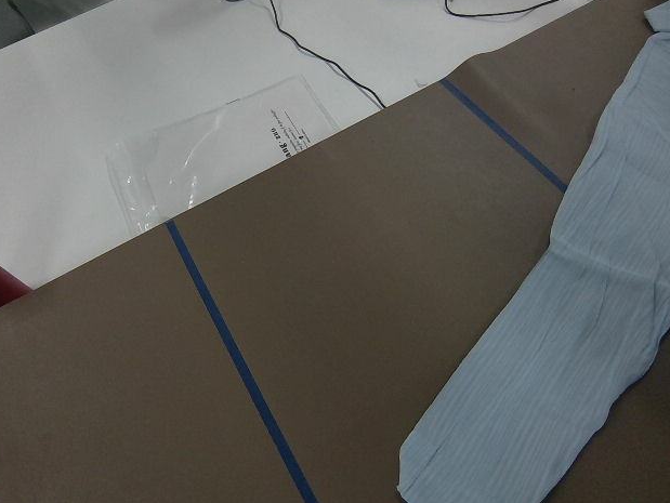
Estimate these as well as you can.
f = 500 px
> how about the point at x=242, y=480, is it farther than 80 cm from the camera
no
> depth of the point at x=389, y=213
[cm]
57.7 cm
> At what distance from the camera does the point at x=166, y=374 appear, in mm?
504 mm
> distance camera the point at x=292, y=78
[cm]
86.7 cm
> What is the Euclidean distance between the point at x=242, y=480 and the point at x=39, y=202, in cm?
57.6 cm
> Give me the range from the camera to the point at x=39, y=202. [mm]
779 mm
